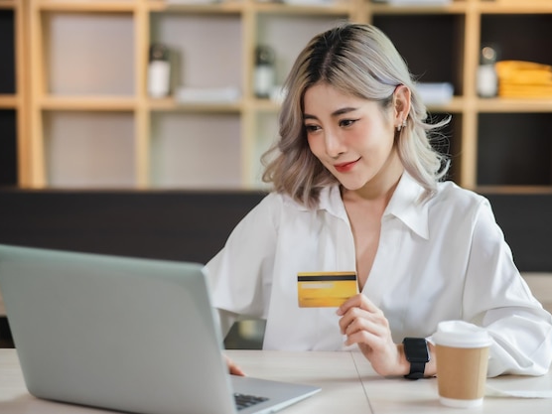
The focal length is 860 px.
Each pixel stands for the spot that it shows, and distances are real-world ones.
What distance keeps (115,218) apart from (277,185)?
134 centimetres

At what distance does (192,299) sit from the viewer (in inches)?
44.8

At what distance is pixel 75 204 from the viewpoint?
3.33 metres

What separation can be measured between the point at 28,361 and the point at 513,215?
2.32m

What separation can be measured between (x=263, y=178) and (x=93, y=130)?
6.61ft

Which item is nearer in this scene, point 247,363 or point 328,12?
point 247,363

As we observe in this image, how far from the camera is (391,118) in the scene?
2028 millimetres

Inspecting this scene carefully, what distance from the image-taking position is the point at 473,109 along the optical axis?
144 inches

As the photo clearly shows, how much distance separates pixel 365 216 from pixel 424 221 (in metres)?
0.16

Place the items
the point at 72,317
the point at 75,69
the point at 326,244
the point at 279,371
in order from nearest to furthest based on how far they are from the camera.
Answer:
1. the point at 72,317
2. the point at 279,371
3. the point at 326,244
4. the point at 75,69

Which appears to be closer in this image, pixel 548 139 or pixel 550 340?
pixel 550 340

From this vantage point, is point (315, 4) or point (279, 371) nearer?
point (279, 371)

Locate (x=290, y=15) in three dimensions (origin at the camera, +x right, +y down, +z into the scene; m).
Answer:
(0.07, -0.88, 3.93)

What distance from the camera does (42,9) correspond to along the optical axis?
3747 mm

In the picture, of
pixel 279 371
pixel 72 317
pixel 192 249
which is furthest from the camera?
pixel 192 249

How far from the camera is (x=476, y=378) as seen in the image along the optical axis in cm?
135

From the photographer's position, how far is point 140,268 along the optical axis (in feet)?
3.79

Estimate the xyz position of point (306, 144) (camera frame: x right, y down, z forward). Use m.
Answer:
(0.07, -0.15, 2.12)

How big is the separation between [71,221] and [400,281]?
1742 millimetres

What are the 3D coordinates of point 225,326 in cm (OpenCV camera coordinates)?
(-12, 30, 213)

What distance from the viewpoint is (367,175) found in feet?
6.46

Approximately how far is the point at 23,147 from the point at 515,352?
2735mm

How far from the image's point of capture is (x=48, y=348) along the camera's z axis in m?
1.33
